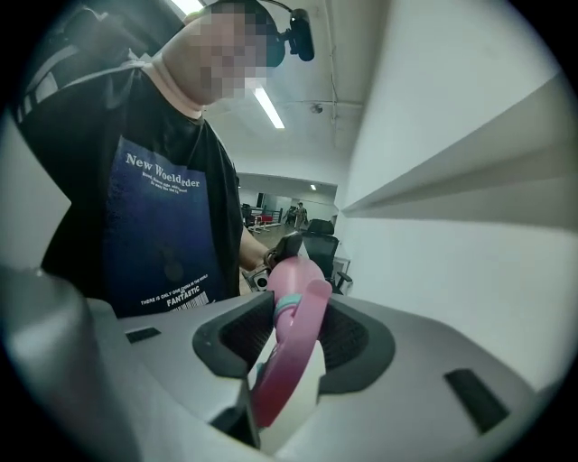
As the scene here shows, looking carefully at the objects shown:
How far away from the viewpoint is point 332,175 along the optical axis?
10.601ft

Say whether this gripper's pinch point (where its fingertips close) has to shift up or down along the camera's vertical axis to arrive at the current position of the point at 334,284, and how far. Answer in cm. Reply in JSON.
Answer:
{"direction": "down", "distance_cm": 64.5}

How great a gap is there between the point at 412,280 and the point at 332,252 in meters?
1.212

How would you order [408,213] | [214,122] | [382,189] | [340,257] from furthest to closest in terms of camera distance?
[214,122] → [340,257] → [382,189] → [408,213]

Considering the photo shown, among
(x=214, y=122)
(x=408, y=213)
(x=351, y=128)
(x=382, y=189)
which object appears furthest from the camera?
(x=214, y=122)

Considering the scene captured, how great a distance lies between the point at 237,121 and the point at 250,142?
86.2cm

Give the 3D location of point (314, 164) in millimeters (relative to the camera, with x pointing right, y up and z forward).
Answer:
(536, 1646, 3332)

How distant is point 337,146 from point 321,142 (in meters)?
0.441

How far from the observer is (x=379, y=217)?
1054 mm

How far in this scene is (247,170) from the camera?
3832 mm

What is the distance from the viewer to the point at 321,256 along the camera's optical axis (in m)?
1.645

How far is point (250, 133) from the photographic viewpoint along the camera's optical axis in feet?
11.826

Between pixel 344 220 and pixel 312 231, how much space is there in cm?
174.3

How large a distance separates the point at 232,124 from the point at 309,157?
7.783 ft

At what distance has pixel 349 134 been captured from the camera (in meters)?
2.481

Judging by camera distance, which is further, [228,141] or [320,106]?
[228,141]

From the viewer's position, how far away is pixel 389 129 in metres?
0.594

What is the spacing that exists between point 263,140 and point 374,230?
4.032 m

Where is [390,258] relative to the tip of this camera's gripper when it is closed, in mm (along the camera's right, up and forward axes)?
(599, -136, 618)

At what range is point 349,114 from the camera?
6.143 ft

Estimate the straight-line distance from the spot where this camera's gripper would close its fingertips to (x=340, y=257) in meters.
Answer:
1.826

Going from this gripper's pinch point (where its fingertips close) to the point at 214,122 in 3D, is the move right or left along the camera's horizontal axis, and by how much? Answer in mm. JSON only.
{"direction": "left", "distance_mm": 2222}

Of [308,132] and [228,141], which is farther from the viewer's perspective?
[228,141]

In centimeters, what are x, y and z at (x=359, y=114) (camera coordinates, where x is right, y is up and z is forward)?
(113.4, 196.6, 180.5)

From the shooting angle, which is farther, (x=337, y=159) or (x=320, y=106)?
(x=337, y=159)

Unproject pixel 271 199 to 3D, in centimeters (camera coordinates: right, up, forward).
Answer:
(-94.7, 116.8, 555.2)

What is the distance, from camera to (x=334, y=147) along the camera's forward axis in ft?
10.390
